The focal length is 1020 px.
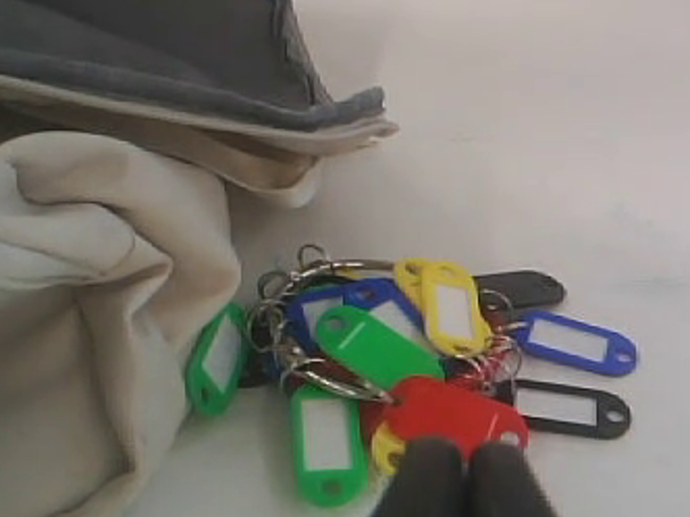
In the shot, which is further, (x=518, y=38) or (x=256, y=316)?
(x=518, y=38)

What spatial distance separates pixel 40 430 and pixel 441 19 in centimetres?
39.2

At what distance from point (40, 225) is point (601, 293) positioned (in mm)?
227

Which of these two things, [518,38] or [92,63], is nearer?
[92,63]

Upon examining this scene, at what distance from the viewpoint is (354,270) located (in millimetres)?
398

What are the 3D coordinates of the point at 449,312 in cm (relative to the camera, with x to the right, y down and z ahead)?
(3.7, 1.9, 36.0)

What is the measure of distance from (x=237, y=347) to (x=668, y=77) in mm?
319

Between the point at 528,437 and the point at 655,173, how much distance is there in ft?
0.645

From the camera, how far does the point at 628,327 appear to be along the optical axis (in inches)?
15.22

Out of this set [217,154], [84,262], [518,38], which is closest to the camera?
[84,262]

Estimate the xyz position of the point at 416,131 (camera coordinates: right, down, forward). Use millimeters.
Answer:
(35, -63, 505)

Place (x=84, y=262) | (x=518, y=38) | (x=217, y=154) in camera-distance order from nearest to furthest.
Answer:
(x=84, y=262), (x=217, y=154), (x=518, y=38)

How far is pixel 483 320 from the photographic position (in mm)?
364

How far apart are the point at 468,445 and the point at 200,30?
24.0cm

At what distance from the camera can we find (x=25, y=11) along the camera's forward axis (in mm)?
364

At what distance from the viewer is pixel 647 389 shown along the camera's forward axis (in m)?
0.360

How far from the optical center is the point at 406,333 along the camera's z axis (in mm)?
351

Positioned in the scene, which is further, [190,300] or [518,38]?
[518,38]

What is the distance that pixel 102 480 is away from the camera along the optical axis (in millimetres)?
306

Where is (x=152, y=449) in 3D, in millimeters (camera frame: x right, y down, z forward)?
(-55, 55, 306)

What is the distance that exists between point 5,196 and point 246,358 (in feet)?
0.406

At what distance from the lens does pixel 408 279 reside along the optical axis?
372 millimetres

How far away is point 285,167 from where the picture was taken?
14.78 inches
